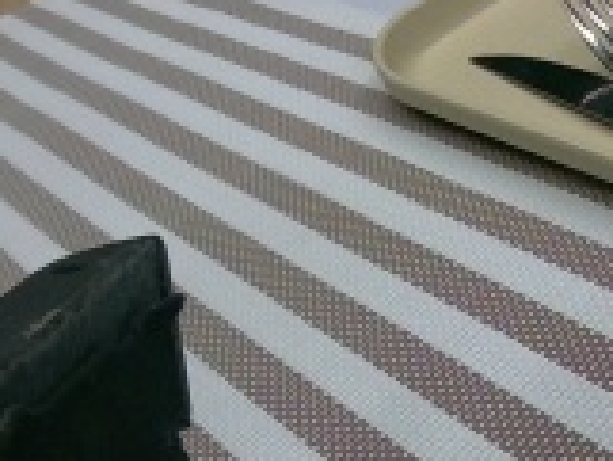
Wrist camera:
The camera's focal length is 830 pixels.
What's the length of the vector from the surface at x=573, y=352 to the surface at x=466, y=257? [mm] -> 42mm
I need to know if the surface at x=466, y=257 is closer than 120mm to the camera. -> no
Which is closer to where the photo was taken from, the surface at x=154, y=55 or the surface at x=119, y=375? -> the surface at x=119, y=375
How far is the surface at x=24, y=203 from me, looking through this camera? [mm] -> 287mm
